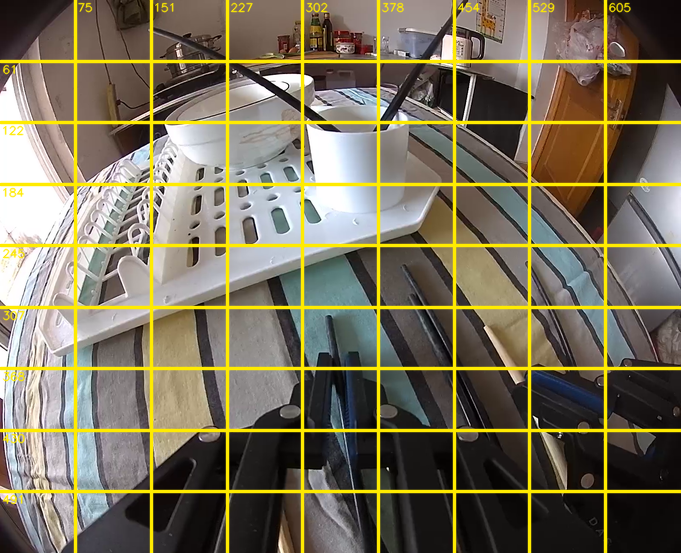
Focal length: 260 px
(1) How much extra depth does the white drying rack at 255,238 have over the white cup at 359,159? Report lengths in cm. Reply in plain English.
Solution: Estimated 3 centimetres.
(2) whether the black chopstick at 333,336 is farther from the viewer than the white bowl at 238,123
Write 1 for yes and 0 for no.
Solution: 0
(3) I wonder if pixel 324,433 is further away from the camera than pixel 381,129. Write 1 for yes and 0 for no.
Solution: 0
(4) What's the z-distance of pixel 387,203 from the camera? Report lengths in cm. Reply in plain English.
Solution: Roughly 17 centimetres from the viewpoint.
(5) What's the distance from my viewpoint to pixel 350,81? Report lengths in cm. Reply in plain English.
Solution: The camera is 106 centimetres from pixel 350,81.
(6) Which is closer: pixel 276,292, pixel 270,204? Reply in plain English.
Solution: Pixel 276,292, I think.
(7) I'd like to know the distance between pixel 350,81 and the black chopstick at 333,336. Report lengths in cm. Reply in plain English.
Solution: The distance is about 148 centimetres.
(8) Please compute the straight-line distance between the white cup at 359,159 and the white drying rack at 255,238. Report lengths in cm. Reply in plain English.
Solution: ~9 centimetres
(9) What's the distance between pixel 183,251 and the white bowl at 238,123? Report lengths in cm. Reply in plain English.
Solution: Straight line: 11 centimetres.
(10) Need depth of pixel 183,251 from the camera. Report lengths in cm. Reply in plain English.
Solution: The depth is 17 centimetres.
